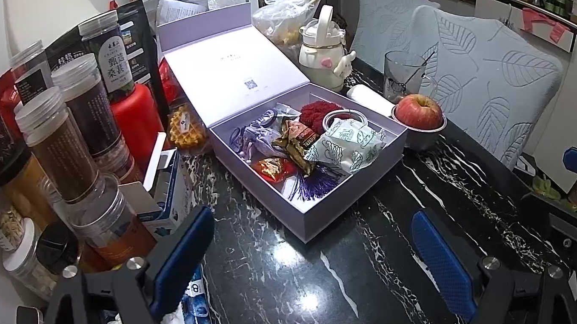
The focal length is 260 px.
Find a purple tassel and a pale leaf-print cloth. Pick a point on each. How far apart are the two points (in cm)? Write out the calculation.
Purple tassel: pixel (312, 187), depth ~ 35.6 cm
Pale leaf-print cloth: pixel (350, 145), depth ~ 31.8 cm
Gap across the image ~ 7.6 cm
Depth gap = 35.6 - 31.8 = 3.8 cm
Total distance = sqrt(gap across the image**2 + depth gap**2) = sqrt(7.6**2 + 3.8**2) = 8.5 cm
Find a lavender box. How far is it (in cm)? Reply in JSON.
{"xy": [232, 74], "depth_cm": 46.1}
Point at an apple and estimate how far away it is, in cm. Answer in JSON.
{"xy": [417, 110], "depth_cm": 37.9}
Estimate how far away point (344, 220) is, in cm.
31.8
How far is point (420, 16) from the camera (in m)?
0.619
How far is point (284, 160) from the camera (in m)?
0.373
